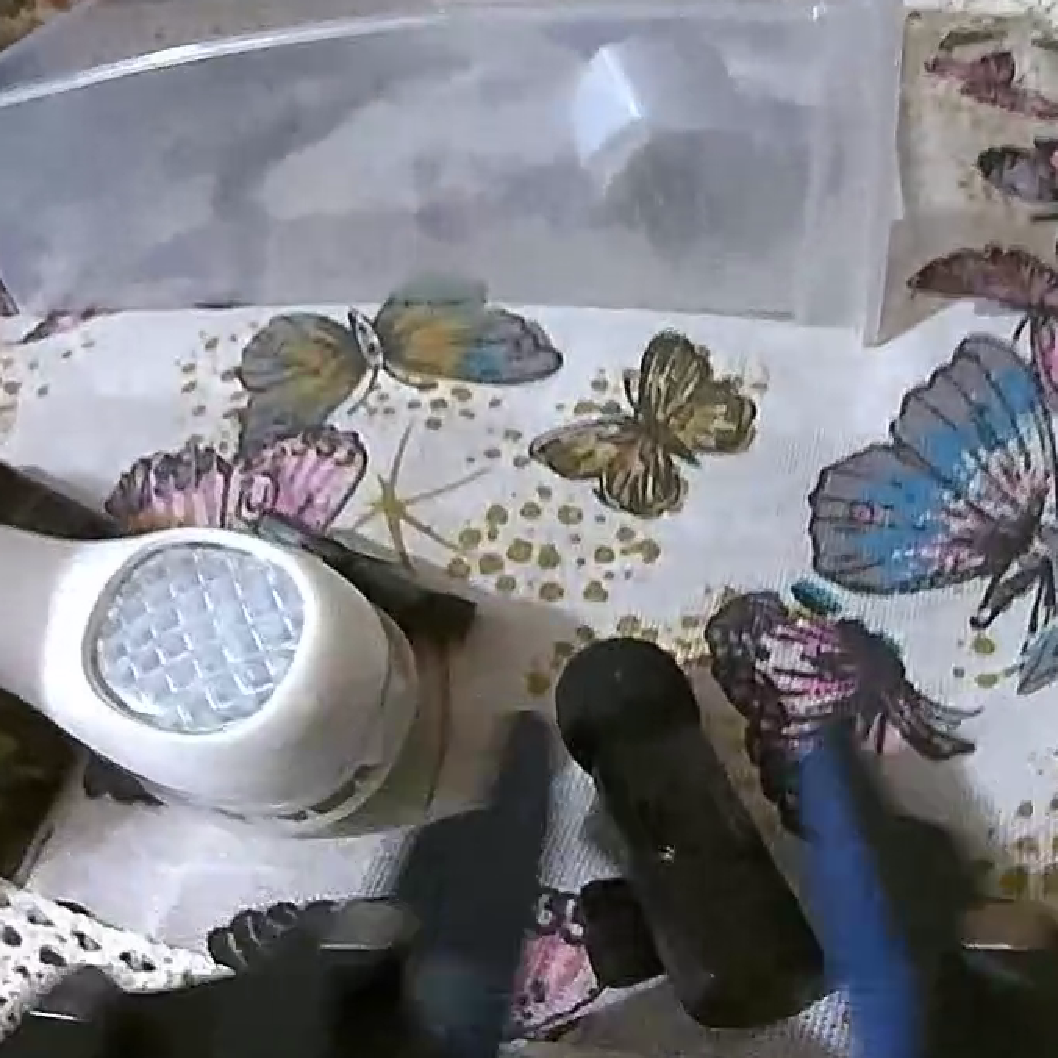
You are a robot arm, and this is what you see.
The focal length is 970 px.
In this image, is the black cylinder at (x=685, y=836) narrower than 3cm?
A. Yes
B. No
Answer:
A.
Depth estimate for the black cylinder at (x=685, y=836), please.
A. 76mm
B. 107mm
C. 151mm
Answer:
B.
